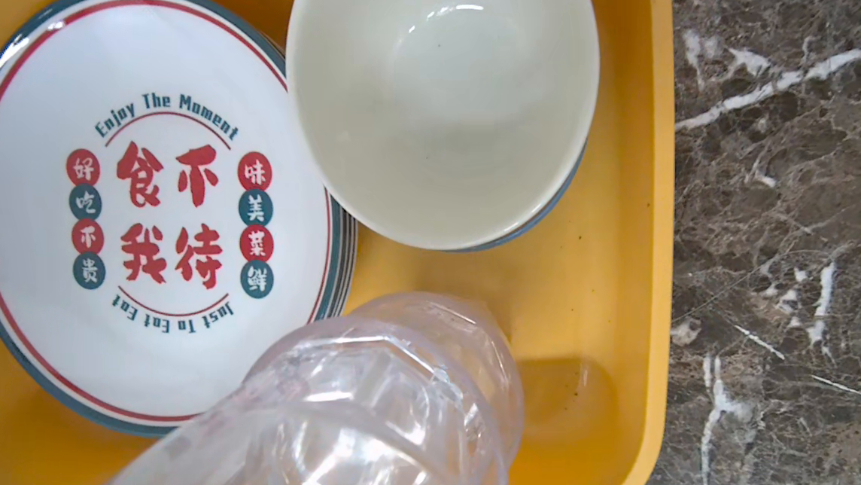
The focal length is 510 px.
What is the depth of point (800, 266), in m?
0.26
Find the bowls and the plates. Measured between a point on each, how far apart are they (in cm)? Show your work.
Bowls: pixel (443, 58), depth ≈ 22.1 cm
Plates: pixel (146, 207), depth ≈ 25.9 cm
Difference in the image plane ≈ 16.5 cm
Depth difference = 25.9 - 22.1 = 3.8 cm
Distance = sqrt(difference in the image plane^2 + depth difference^2) = sqrt(16.5^2 + 3.8^2) = 16.9 cm
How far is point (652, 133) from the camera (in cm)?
19.3
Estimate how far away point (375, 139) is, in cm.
21.1
